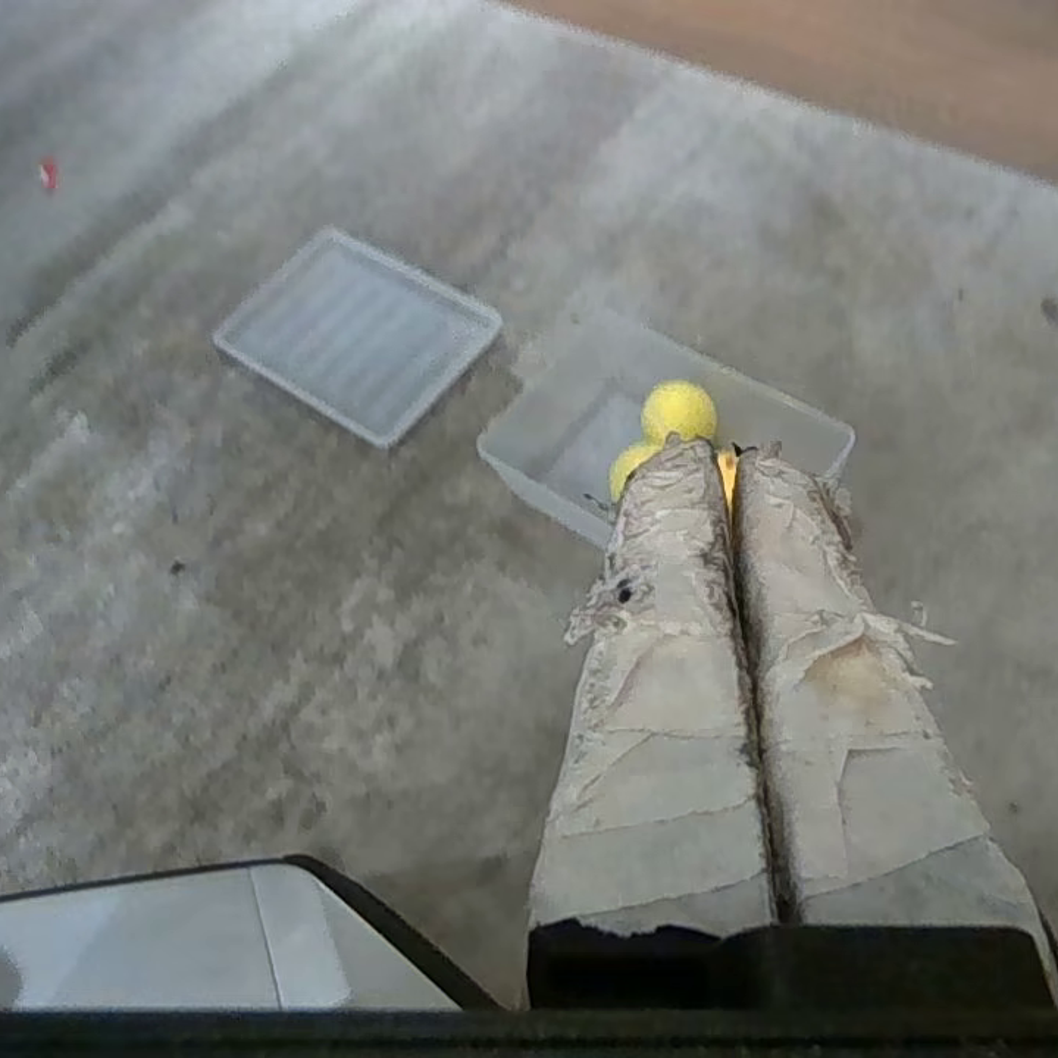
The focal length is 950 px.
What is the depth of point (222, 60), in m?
1.273
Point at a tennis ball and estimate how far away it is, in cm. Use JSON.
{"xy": [676, 413], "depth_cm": 80.9}
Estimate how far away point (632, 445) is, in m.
0.864
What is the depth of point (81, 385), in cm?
101.4
